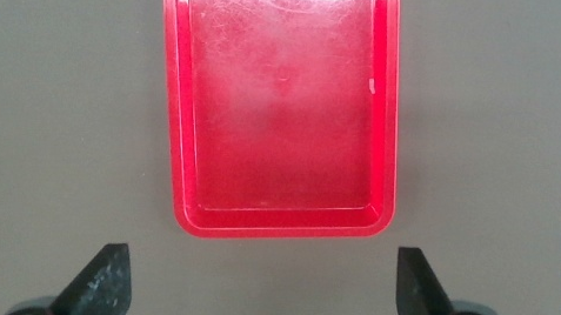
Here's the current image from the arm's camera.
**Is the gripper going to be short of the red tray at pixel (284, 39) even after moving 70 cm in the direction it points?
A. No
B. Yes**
A.

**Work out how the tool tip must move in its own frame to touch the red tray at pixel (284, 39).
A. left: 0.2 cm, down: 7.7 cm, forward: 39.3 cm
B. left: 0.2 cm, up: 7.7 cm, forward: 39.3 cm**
B.

